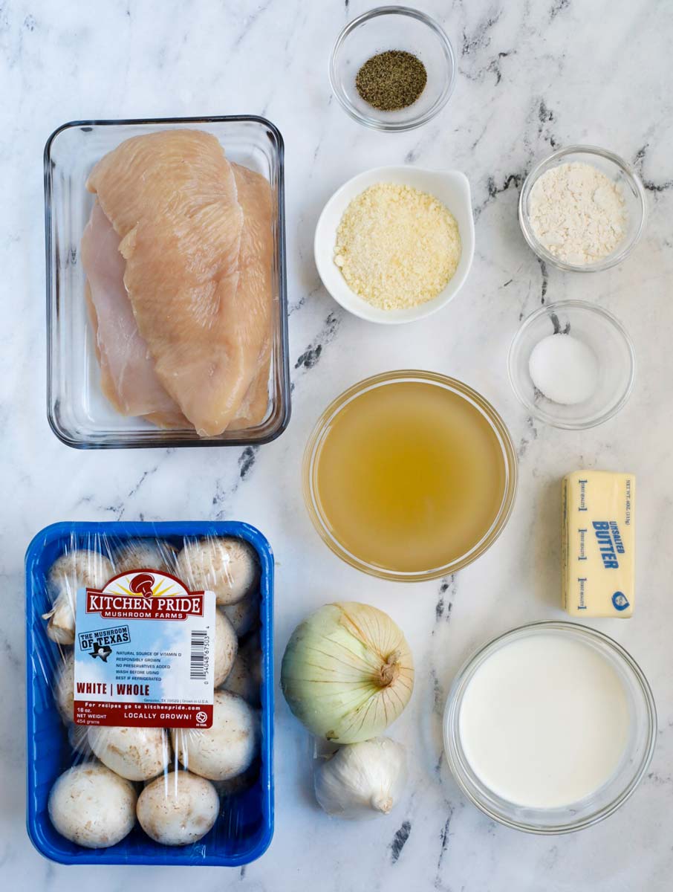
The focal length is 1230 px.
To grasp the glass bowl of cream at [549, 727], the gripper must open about twelve centimetres.
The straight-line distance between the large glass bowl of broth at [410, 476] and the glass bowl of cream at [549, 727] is seventeen centimetres.
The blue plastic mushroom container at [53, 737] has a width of fourteen centimetres.
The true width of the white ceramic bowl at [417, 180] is nine centimetres.
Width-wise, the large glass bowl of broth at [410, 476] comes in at twelve centimetres.
